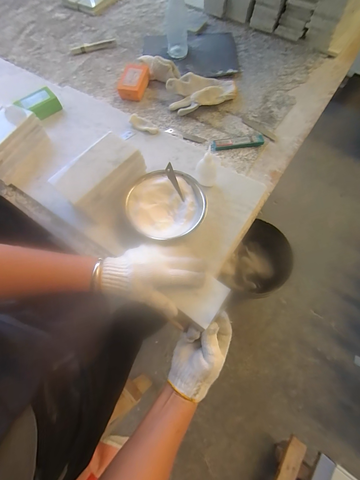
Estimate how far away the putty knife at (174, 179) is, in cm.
41.8
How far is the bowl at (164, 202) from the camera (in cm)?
41.6
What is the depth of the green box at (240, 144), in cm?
50.5
